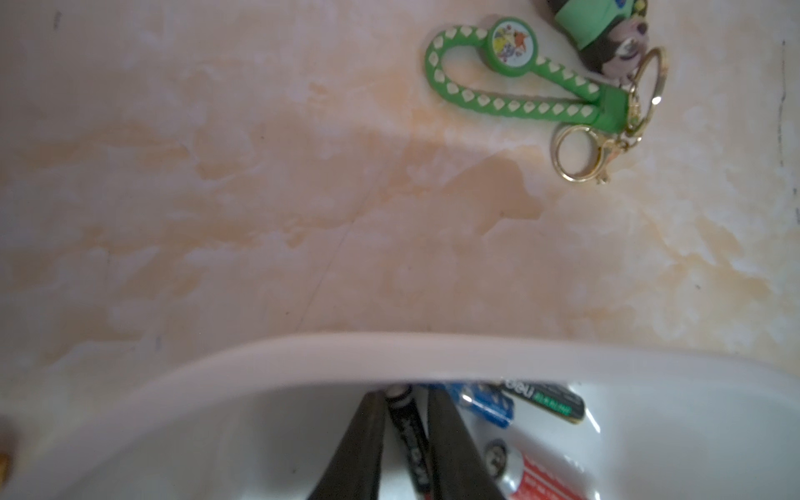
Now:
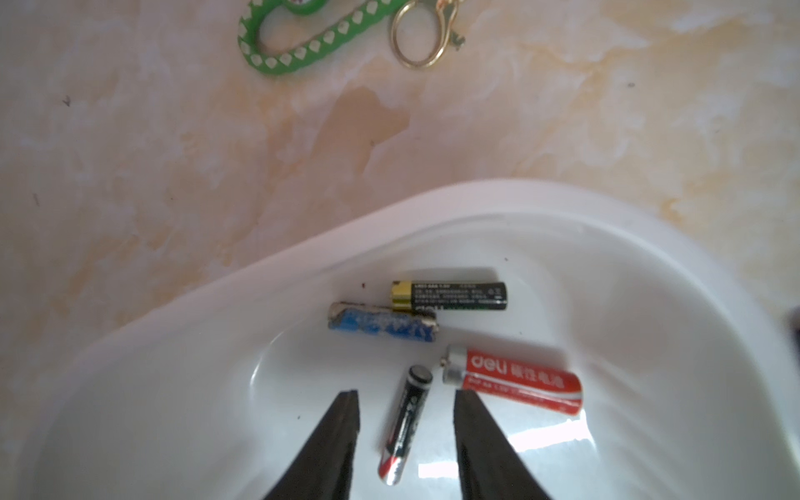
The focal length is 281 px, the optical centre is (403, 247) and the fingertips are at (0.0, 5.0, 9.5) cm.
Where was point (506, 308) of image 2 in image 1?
[575, 422]
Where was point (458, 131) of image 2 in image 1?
[575, 247]
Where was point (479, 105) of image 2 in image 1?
[598, 237]
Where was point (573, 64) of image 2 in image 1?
[668, 248]
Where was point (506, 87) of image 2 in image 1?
[621, 236]
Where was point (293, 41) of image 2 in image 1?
[472, 82]
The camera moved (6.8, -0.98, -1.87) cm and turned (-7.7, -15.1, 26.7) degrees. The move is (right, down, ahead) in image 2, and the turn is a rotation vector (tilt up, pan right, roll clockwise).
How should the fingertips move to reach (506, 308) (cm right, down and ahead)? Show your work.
Same point in image 1: (575, 422)
Lens distortion: small
With the camera's turn undone = (575, 422) rotated by (7.7, 15.1, -26.7) degrees = (754, 282)
Disparity in x = 754 − 506 = 248 px
Pixels from centre = 754 − 403 = 351 px
Depth = (focal length × move right − pixels from centre × move ahead) ÷ disparity = (281 × 6.8 − 351 × (-1.87)) ÷ 248 = (1910.8 − (-656.37)) ÷ 248 = 2567.17 ÷ 248 = 10.4 cm
Right of the camera ≈ 3.8 cm
Down from the camera ≈ 2.1 cm
From the fingertips = (right, down, depth) − fingertips = (3.8, 2.1, 10.4) − (0.0, 5.0, 9.5) = (3.8, -2.9, 0.9) cm
Is that point where the fingertips would close? no
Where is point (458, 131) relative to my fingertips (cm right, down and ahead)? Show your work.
Same point in image 1: (575, 247)
Lens distortion: small
With the camera's turn undone = (575, 247) rotated by (7.7, 15.1, -26.7) degrees = (670, 87)
Disparity in x = 670 − 458 = 212 px
Pixels from centre = 670 − 403 = 267 px
Depth = (focal length × move right − pixels from centre × move ahead) ÷ disparity = (281 × 6.8 − 267 × (-1.87)) ÷ 212 = (1910.8 − (-499.29)) ÷ 212 = 2410.09 ÷ 212 = 11.4 cm
Right of the camera ≈ 2.2 cm
Down from the camera ≈ -4.4 cm
From the fingertips = (right, down, depth) − fingertips = (2.2, -4.4, 11.4) − (0.0, 5.0, 9.5) = (2.2, -9.4, 1.9) cm
Is that point where the fingertips would close? no
